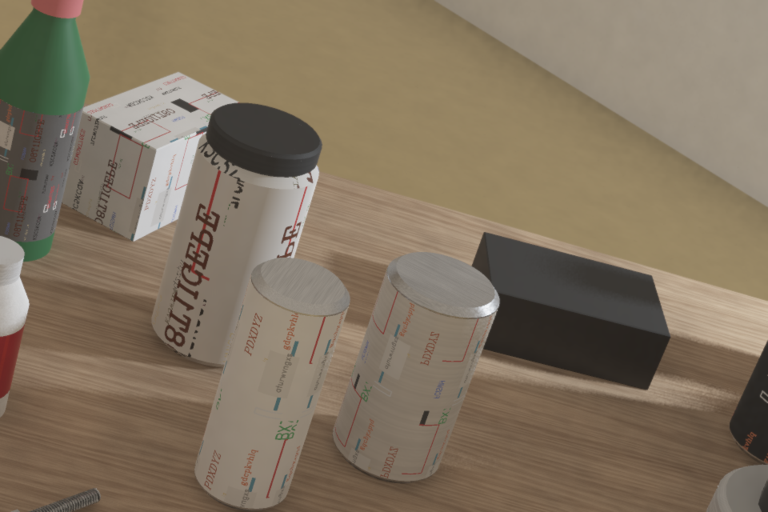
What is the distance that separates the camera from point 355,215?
1279 mm

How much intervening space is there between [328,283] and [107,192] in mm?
302

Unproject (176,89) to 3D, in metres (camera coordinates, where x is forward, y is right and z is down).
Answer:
(1.208, -0.146, -0.118)

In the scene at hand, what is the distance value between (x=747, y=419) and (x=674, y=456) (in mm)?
60

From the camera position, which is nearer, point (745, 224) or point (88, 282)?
point (88, 282)

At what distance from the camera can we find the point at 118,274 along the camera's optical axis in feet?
3.625

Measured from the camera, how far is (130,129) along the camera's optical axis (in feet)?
3.708

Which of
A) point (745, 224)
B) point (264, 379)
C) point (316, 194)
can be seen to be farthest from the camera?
point (745, 224)

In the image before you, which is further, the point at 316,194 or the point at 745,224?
the point at 745,224

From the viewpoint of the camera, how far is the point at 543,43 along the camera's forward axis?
13.419 ft

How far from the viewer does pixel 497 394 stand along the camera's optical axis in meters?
1.111

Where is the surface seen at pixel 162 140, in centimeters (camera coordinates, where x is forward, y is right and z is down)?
(112.9, -14.6, -7.6)

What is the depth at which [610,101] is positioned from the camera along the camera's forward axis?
3.982 m

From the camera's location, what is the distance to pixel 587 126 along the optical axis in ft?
12.620

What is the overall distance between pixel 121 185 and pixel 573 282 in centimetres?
31.5

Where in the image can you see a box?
[139, 154]

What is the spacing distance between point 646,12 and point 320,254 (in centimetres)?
279.9

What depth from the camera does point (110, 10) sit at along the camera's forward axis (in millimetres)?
3630
